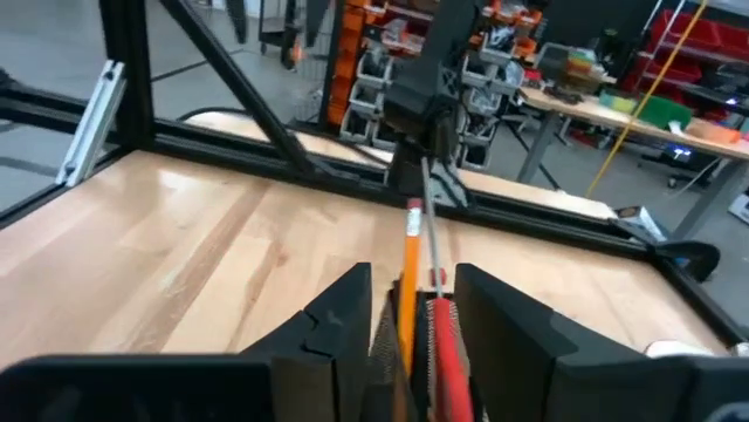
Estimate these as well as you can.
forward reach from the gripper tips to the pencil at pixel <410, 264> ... 0.079 metres.
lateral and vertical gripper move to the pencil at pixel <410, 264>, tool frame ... Right: 0.006 metres and down: 0.037 metres.
